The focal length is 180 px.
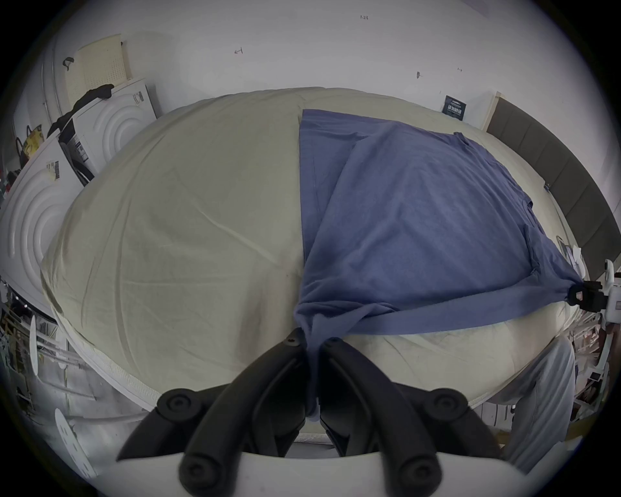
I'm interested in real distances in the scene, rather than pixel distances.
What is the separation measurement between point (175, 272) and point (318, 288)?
0.488ft

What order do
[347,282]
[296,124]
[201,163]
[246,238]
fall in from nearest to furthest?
[347,282] → [246,238] → [201,163] → [296,124]

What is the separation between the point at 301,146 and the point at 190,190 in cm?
18.9

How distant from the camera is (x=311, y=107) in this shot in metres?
0.420

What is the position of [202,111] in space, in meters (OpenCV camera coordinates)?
(-0.426, -0.546, 0.508)

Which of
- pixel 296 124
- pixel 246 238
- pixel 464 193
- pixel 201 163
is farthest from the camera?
pixel 296 124

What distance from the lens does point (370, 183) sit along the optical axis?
224mm

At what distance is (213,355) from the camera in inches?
4.75

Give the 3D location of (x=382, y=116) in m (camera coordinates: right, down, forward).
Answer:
(0.203, -0.377, 0.407)

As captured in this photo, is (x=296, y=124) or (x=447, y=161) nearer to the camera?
(x=447, y=161)

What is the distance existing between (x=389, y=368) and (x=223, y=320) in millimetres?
144

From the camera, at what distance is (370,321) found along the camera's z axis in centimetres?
13.5

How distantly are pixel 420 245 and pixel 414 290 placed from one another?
5.2 centimetres

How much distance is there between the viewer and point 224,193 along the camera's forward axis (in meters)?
0.220

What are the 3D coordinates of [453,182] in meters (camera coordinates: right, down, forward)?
(0.242, -0.112, 0.236)

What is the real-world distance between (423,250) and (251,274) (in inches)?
6.95

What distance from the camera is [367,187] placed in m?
0.219

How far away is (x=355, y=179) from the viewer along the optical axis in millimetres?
223

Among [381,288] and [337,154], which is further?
[337,154]

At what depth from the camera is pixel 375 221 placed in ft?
0.620

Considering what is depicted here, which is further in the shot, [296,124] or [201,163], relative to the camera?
[296,124]

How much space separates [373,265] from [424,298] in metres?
0.060

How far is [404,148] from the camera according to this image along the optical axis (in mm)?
270
